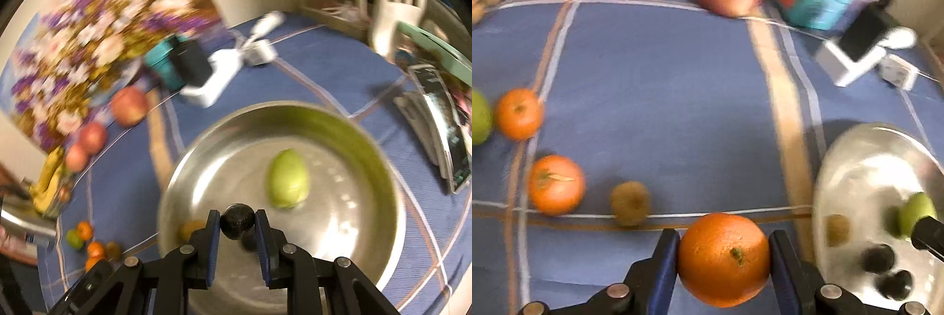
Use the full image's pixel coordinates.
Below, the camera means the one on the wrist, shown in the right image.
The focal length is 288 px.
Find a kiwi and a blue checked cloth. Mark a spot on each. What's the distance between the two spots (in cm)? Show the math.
Kiwi: pixel (631, 203), depth ≈ 16.4 cm
Blue checked cloth: pixel (645, 74), depth ≈ 22.8 cm
Difference in the image plane ≈ 9.8 cm
Depth difference = 22.8 - 16.4 = 6.4 cm
Straight-line distance = √(difference in the image plane² + depth difference²) = √(9.8² + 6.4²) = 11.7 cm
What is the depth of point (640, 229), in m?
0.176
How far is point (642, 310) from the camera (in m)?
0.072
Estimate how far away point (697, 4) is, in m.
0.295
